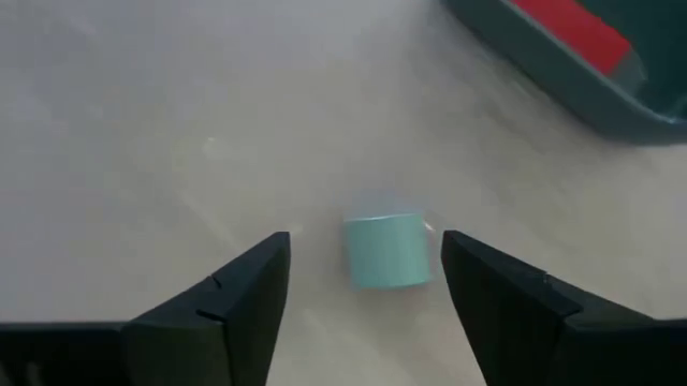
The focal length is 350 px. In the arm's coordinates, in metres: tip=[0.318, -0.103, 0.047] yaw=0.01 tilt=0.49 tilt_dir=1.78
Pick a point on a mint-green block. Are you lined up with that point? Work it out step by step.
Mint-green block: pixel (388, 237)
Spot straight below the gripper: (375, 243)
Offset right in the image ≈ 0.006 m
Offset up in the image ≈ 0.002 m
Image right, in the arm's axes = (cos(yaw), sin(yaw)) = (cos(0.01), sin(0.01)) = (1.000, 0.010)
Image up, in the arm's axes = (-sin(yaw), cos(yaw)) = (-0.010, 1.000)
Move = offset right · image right + offset up · image up = 0.006 · (1.000, 0.010) + 0.002 · (-0.010, 1.000) = (0.006, 0.002) m
New position = tip + move = (0.318, -0.103) + (0.006, 0.002) = (0.324, -0.101) m
Length of the move = √(0.006² + 0.002²) = 0.006 m
Lined up (within 0.02 m)? 0.006 < 0.02, so yes
